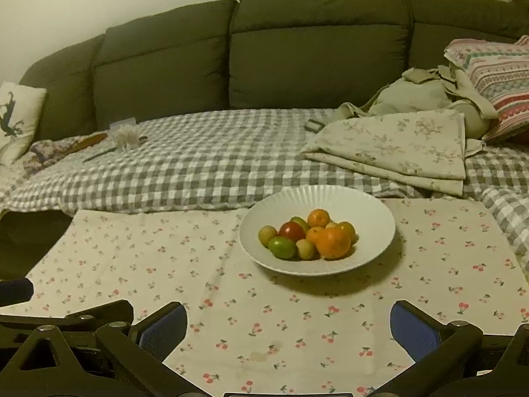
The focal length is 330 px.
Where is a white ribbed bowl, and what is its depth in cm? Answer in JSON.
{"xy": [346, 204], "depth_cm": 50.3}
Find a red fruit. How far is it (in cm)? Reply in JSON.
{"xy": [289, 230], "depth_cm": 44.0}
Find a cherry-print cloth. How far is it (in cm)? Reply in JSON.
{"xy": [262, 331], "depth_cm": 35.1}
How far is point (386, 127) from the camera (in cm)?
66.0
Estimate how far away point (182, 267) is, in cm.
45.6
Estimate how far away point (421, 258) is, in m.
0.415
